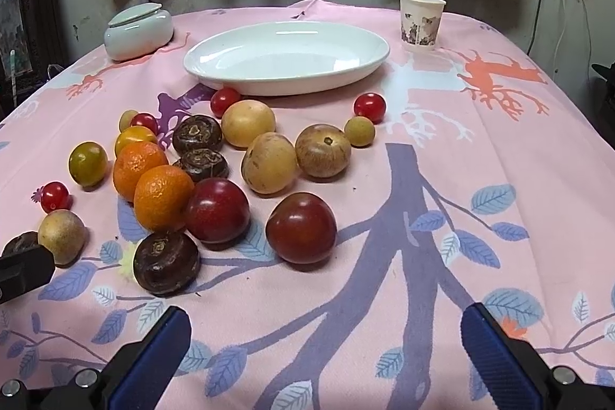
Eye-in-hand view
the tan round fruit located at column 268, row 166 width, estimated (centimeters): 3.9
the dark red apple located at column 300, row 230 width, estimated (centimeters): 3.8
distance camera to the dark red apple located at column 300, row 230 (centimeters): 16.8
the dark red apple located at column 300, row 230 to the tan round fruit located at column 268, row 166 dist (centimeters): 5.9
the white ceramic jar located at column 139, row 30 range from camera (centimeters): 42.7
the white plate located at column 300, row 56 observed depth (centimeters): 40.3
